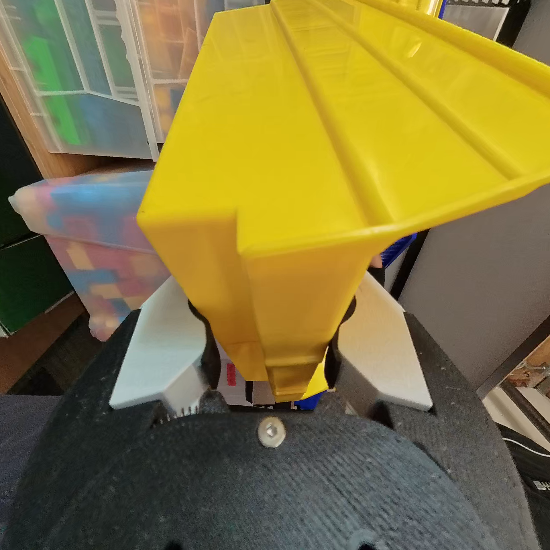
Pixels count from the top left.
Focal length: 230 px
**quick check: pixel [413, 90] or pixel [502, 371] closer to cam?**
Pixel [413, 90]

**Distance of pixel [291, 168] from the lens? Measure in centimetres.**
6.4cm

**Estimate how far from the lens pixel [135, 316] is. Measure in centimetres.**
8.5cm

**Estimate depth: pixel [58, 378]. Measure in centimetres.**
116.0cm

**Which sits closer to the camera, pixel [538, 531] or pixel [527, 453], in this frame?**
Pixel [538, 531]

